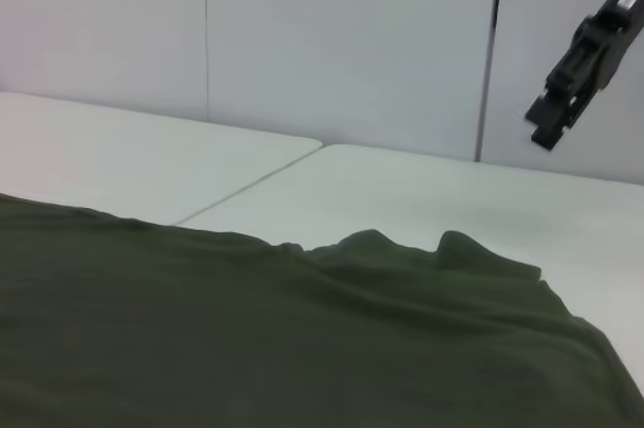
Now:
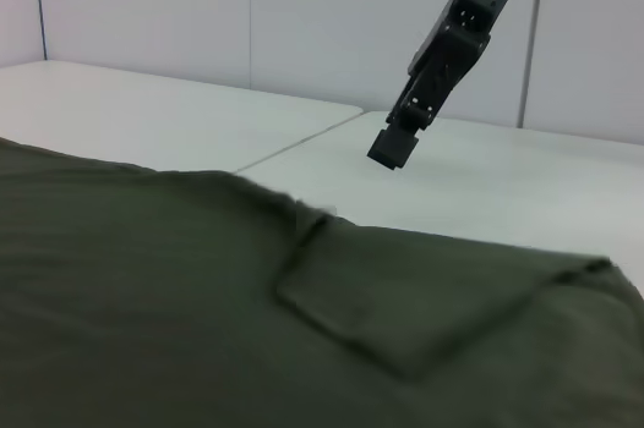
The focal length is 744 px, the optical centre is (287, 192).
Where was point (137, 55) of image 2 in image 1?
[91, 86]
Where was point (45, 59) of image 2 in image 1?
out of view
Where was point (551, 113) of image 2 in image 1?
[508, 147]
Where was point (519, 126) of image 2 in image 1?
[477, 160]
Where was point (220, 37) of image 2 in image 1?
[177, 69]
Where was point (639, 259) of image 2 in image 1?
[605, 305]
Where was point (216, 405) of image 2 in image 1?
out of view
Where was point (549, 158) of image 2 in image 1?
[509, 194]
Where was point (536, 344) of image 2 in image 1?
[513, 404]
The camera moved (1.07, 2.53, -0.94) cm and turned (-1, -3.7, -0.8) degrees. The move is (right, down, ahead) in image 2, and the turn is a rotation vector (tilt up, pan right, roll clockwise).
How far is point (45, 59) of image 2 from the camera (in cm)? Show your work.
Match in image 1: out of view, so can't triangulate
Depth by eye ≈ 114.3 cm
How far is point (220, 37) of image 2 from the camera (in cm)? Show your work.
Match in image 1: (177, 69)
Lens distortion: small
Corrected for the turn = (177, 69) rotated by (1, 3.7, 0.8) degrees = (227, 55)
Parallax in y = 55 - 37 = 18 px
Pixels from centre = 55 - 192 = -137 px
Depth = (focal length × move down - pixels from centre × move ahead) / parallax = (744 × 2.53 - (-137) × (-0.94)) / 18 = (1882.32 - 128.78) / 18 = 1753.54 / 18 = 97.4 cm
